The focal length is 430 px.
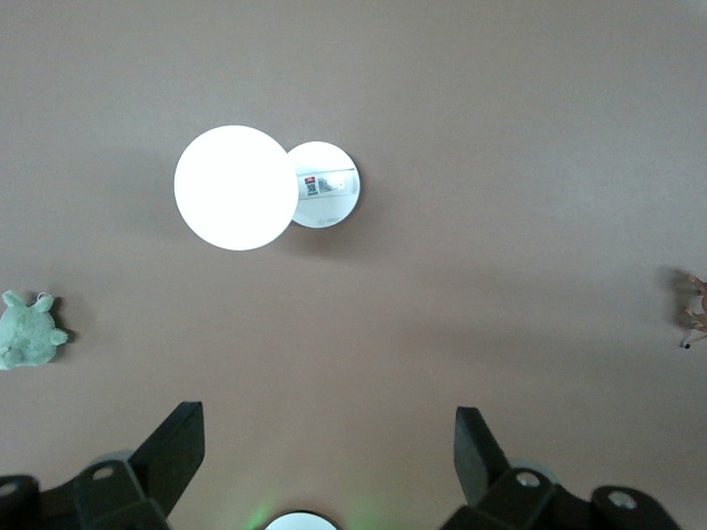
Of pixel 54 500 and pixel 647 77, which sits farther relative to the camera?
pixel 647 77

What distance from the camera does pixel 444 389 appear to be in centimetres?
66.3

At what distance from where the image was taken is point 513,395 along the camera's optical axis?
660mm

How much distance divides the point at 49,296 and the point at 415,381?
57.6 cm

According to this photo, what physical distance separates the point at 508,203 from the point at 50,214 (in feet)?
2.24

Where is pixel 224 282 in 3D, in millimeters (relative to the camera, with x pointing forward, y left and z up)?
(649, 200, -19)

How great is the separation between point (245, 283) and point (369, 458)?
34.3 centimetres

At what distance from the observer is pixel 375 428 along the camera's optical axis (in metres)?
0.68

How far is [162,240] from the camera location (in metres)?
0.64

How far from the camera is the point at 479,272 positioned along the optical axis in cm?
63.2

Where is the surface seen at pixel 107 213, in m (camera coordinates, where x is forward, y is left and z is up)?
(0.638, 0.374, 0.084)

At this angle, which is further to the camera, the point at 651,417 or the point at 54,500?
the point at 651,417

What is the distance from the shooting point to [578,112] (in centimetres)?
59.3

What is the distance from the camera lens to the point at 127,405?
68.8 cm

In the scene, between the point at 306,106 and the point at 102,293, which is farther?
the point at 102,293

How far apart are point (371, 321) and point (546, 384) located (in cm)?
28.6

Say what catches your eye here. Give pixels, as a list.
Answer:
- lion statue [694,315]

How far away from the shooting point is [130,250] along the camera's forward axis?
646mm
